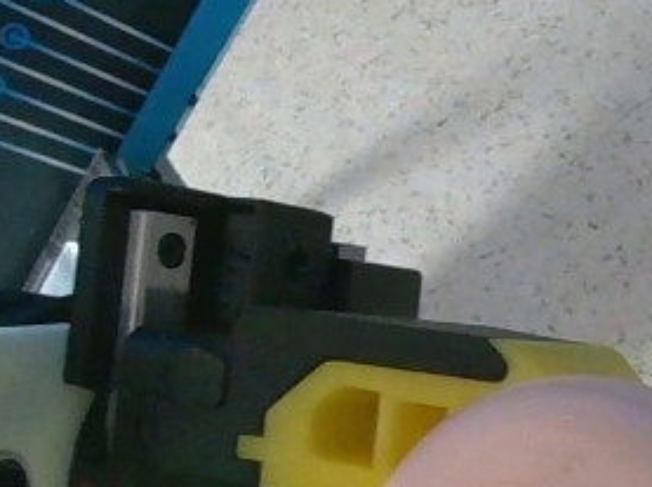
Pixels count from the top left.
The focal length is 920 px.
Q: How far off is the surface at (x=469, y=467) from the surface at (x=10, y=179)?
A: ~649 mm
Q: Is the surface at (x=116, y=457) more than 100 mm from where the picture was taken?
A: yes
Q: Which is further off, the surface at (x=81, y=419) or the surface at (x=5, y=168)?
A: the surface at (x=5, y=168)
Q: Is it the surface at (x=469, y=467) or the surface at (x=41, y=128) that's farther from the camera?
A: the surface at (x=41, y=128)
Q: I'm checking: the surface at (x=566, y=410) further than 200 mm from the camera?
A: no
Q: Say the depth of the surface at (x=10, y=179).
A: ~694 mm
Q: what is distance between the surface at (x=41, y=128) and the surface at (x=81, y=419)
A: ~559 mm
